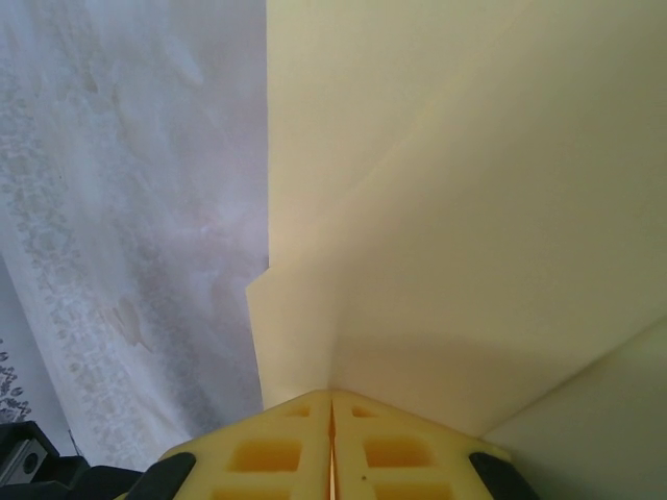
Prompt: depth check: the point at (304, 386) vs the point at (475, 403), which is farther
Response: point at (304, 386)

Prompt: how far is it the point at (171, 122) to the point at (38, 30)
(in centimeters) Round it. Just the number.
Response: 11

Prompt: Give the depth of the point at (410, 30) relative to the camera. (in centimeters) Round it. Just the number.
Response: 5

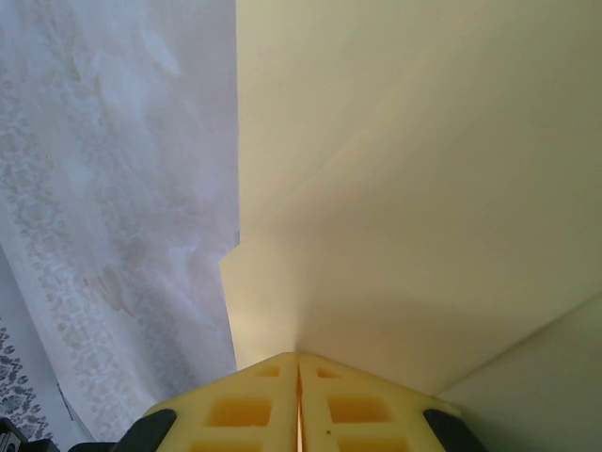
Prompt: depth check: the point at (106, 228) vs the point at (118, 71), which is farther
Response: point at (106, 228)

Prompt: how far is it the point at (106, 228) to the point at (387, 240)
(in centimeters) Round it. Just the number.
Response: 14

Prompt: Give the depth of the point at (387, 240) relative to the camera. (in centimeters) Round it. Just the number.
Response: 6

